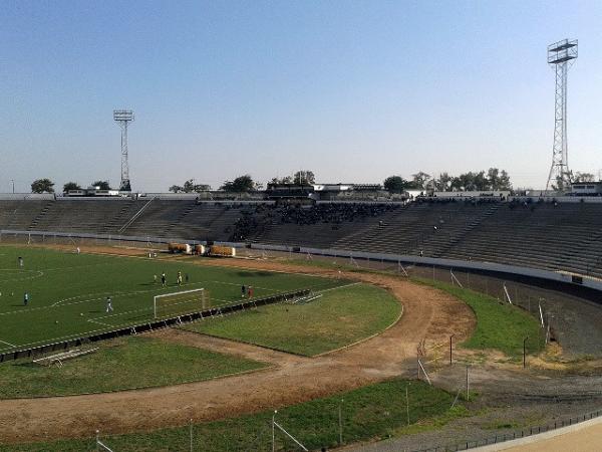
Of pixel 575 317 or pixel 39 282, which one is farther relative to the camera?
pixel 39 282

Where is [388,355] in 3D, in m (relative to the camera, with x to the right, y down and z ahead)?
(4.77, 7.00, 29.72)

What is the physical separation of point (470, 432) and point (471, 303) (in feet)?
78.6

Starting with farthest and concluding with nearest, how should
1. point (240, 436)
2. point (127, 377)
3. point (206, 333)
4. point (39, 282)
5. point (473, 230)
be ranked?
point (473, 230) → point (39, 282) → point (206, 333) → point (127, 377) → point (240, 436)

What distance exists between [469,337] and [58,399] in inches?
894

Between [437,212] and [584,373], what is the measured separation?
52918 mm

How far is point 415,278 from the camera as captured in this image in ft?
179

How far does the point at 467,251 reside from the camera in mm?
63688

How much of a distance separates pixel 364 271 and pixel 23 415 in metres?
42.1

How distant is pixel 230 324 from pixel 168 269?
88.0 feet

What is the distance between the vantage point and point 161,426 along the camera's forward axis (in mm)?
20656

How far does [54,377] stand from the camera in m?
26.0

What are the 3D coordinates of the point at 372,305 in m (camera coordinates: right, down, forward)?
(5.50, 6.12, 41.97)

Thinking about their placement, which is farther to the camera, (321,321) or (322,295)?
(322,295)

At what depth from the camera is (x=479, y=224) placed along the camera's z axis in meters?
69.8

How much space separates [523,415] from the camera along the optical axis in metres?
21.0

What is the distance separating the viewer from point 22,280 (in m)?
53.0

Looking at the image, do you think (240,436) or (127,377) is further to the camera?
(127,377)

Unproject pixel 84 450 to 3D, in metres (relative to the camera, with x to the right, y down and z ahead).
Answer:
(-7.32, 7.60, 18.53)

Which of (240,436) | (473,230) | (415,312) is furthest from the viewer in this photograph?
(473,230)

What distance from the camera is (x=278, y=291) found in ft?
156

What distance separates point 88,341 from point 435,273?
36.9 metres

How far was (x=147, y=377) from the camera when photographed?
25.9 metres
